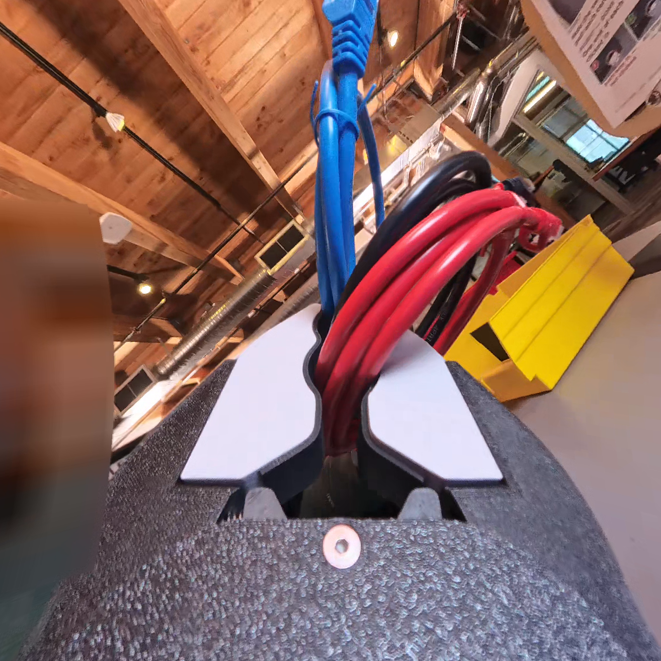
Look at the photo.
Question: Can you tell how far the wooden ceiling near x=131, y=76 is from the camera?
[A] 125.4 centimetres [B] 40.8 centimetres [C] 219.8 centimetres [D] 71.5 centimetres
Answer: [C] 219.8 centimetres

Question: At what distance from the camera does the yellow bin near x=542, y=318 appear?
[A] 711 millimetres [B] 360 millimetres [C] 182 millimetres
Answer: [B] 360 millimetres

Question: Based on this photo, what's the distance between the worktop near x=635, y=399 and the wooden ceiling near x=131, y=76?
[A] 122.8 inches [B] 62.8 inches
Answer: [A] 122.8 inches

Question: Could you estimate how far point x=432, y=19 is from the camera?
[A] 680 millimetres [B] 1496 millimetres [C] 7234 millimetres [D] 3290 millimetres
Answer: [D] 3290 millimetres

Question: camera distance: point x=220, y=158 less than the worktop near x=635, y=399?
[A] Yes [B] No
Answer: [B] No

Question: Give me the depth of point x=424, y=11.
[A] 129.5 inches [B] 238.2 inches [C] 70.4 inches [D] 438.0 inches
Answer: [A] 129.5 inches

